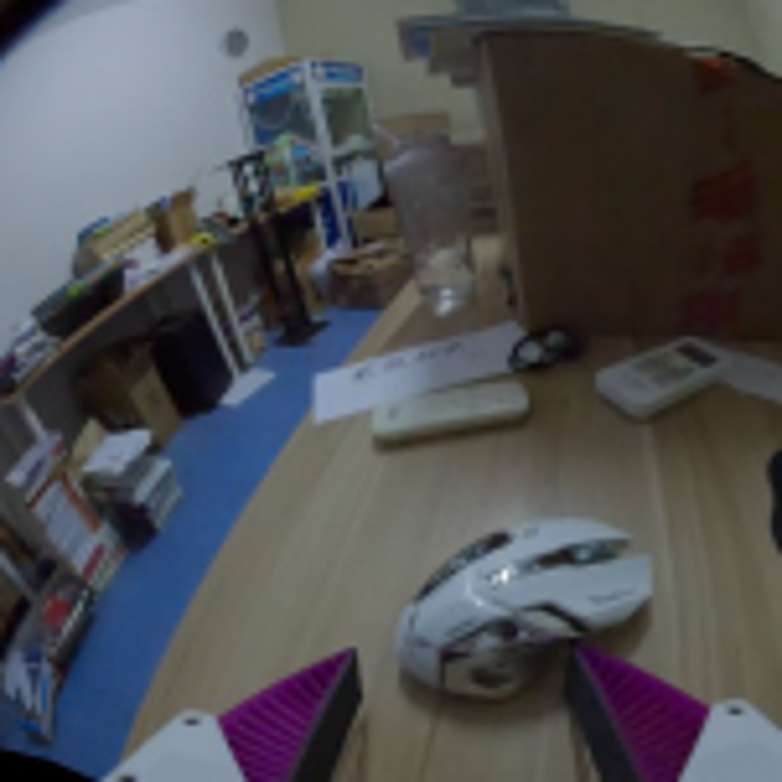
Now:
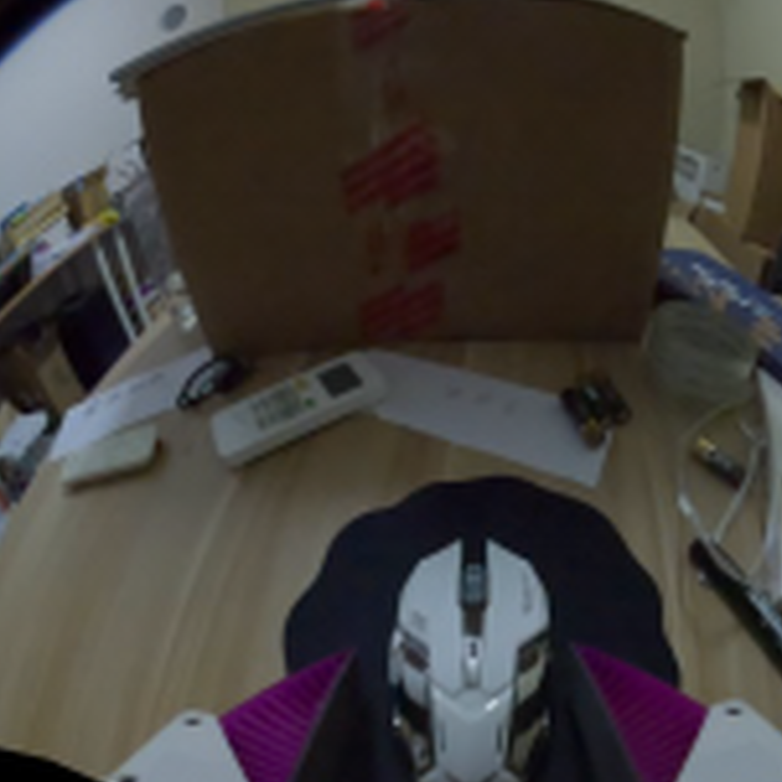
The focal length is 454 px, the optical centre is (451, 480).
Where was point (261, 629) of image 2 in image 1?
[755, 541]
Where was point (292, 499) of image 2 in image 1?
[714, 444]
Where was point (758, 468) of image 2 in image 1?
out of view
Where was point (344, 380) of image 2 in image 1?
[701, 356]
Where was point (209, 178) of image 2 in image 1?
[575, 154]
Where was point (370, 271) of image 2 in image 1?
[699, 270]
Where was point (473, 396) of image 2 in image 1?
out of view
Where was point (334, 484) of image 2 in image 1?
[737, 433]
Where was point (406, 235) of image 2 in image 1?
[728, 246]
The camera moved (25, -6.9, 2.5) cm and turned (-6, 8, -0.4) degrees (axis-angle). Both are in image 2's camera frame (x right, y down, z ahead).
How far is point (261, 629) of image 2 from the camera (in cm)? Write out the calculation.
Same point in image 1: (755, 541)
Lens distortion: too large to triangulate
Depth by eye ≈ 22.3 cm
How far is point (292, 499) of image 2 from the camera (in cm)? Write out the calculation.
Same point in image 1: (714, 444)
Lens distortion: too large to triangulate
Depth by eye ≈ 28.1 cm
